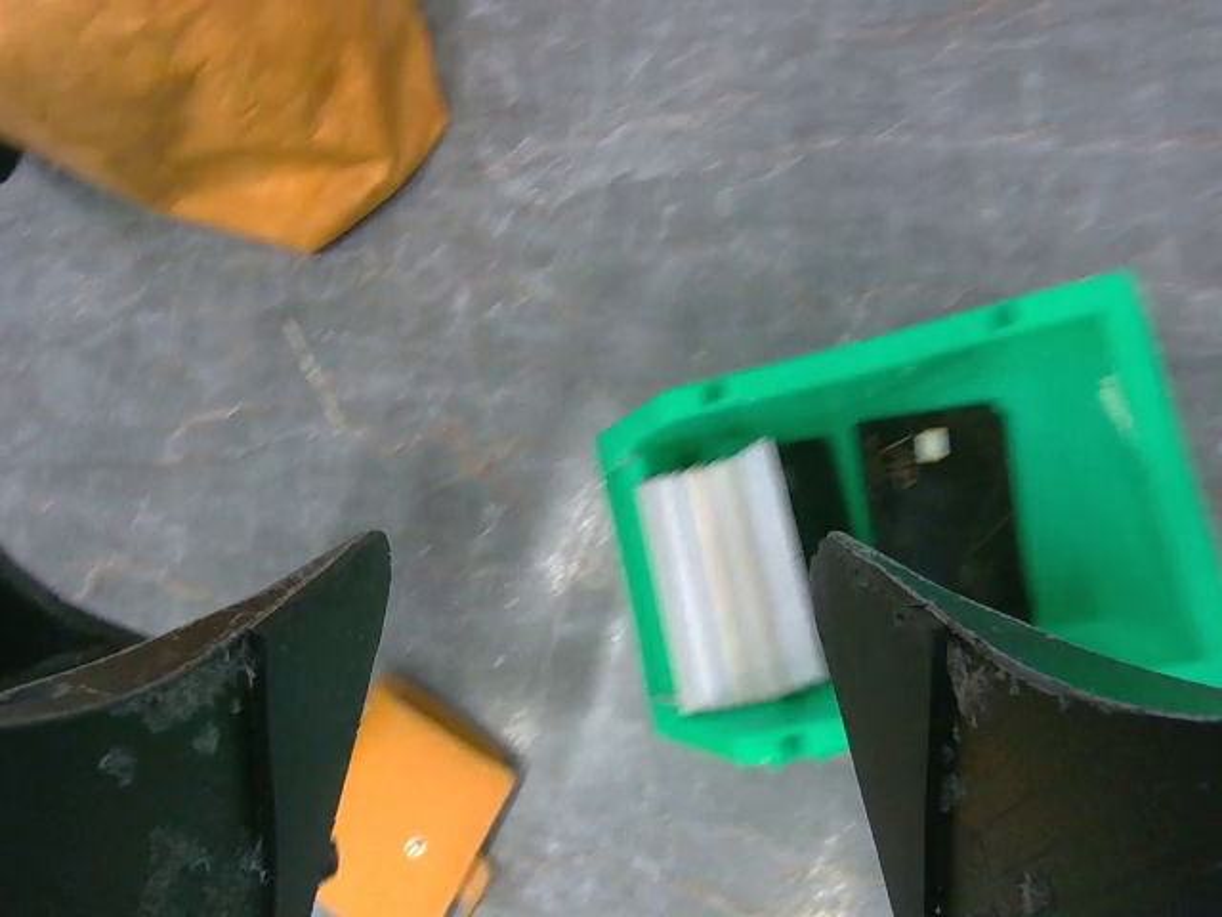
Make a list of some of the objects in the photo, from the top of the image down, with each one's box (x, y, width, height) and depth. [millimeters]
1. brown cloth: [0, 0, 447, 250], 322 mm
2. green plastic bin: [598, 275, 624, 491], 265 mm
3. orange notebook: [319, 680, 198, 237], 331 mm

